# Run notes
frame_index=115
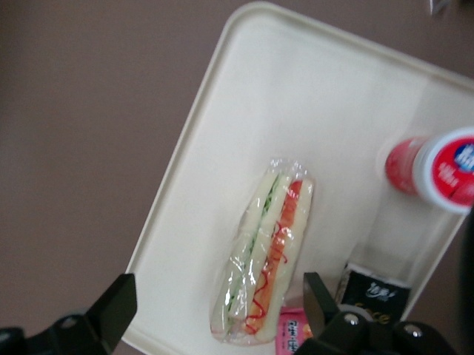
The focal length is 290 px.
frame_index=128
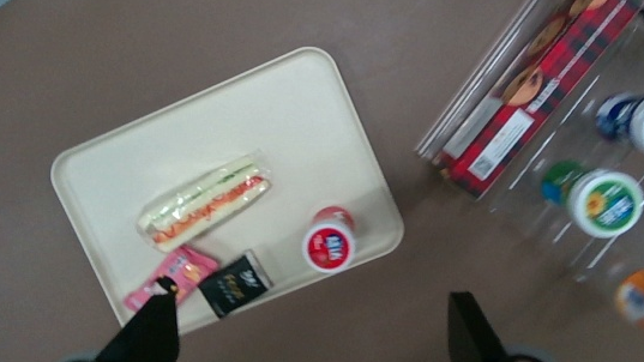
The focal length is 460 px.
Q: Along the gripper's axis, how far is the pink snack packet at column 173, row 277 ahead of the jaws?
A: 0.37 m
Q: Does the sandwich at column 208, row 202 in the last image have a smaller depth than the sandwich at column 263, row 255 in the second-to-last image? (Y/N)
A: N
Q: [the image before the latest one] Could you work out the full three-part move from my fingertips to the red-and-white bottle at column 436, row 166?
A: right: 0.14 m / up: 0.06 m / forward: 0.03 m
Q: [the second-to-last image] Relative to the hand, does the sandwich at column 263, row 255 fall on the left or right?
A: right
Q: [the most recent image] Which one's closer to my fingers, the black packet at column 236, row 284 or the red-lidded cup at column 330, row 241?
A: the red-lidded cup
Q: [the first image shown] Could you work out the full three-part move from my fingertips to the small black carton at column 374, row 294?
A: right: 0.13 m / down: 0.06 m / forward: 0.09 m
